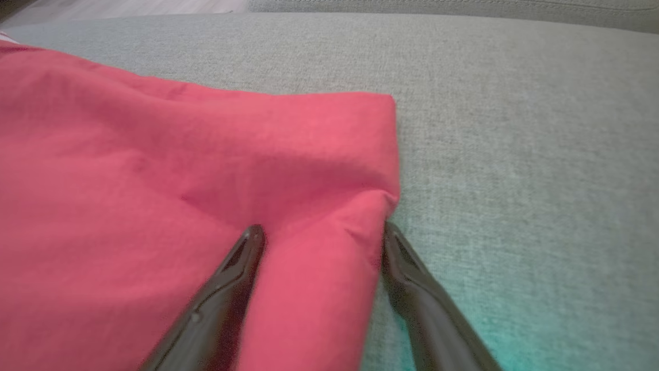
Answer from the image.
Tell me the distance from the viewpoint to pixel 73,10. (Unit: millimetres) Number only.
1364

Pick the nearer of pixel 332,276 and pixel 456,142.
pixel 332,276

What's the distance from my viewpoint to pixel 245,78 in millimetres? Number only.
173

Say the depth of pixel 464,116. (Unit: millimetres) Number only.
139

